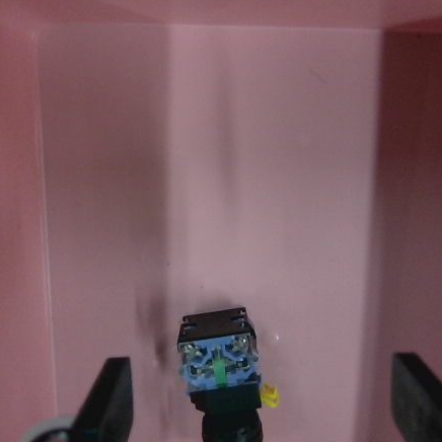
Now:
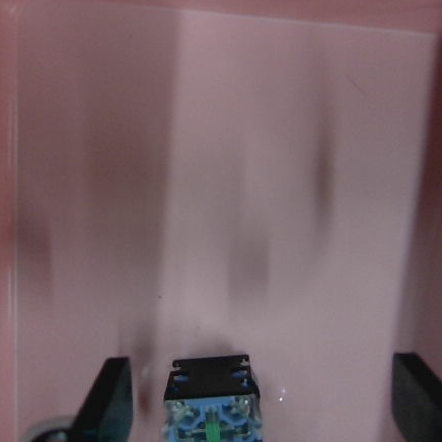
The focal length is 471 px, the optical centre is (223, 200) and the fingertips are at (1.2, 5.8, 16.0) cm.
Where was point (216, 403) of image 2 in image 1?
[219, 343]
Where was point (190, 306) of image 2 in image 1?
[194, 270]
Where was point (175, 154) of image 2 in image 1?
[173, 144]
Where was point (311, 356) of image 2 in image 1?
[297, 304]
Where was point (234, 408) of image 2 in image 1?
[235, 346]
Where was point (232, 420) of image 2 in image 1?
[234, 356]
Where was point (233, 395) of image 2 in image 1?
[233, 335]
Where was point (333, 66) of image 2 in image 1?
[298, 62]
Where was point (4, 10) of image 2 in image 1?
[26, 36]
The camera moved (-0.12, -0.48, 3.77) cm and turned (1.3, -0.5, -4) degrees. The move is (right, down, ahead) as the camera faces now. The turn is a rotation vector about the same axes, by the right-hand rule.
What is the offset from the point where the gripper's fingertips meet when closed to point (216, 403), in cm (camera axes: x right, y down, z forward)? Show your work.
In image 1: (219, 343)
Lens distortion: small
Corrected for the turn = (219, 343) rotated by (-1.3, 0.5, 4) degrees = (213, 354)
Parallax in y = 354 - 403 = -49 px
Pixels from centre = 354 - 200 = 154 px
Depth = (focal length · move down - pixels from centre · move ahead) / parallax = (471 · (-0.48) - 154 · 3.77) / (-49) = (-226.08 - 580.58) / (-49) = -806.66 / (-49) = 16.5 cm
Right of the camera = (x - centre x) · depth / focal length = (216 - 223) · 16.5 / 471 = -0.2 cm
Down from the camera = (y - centre y) · depth / focal length = (403 - 200) · 16.5 / 471 = 7.1 cm
From the fingertips = (right, down, depth) - fingertips = (-0.2, 7.1, 16.5) - (1.2, 5.8, 16.0) = (-1.4, 1.3, 0.5) cm
Is that point where the fingertips would close? maybe
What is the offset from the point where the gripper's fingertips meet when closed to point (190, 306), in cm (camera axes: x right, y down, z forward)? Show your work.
In image 1: (194, 270)
Lens distortion: small
Corrected for the turn = (194, 270) rotated by (-1.3, 0.5, 4) degrees = (193, 279)
Parallax in y = 279 - 306 = -27 px
Pixels from centre = 279 - 200 = 79 px
Depth = (focal length · move down - pixels from centre · move ahead) / parallax = (471 · (-0.48) - 79 · 3.77) / (-27) = (-226.08 - 297.83) / (-27) = -523.91 / (-27) = 19.4 cm
Right of the camera = (x - centre x) · depth / focal length = (190 - 223) · 19.4 / 471 = -1.4 cm
Down from the camera = (y - centre y) · depth / focal length = (306 - 200) · 19.4 / 471 = 4.4 cm
From the fingertips = (right, down, depth) - fingertips = (-1.4, 4.4, 19.4) - (1.2, 5.8, 16.0) = (-2.6, -1.4, 3.4) cm
Is that point where the fingertips would close? no
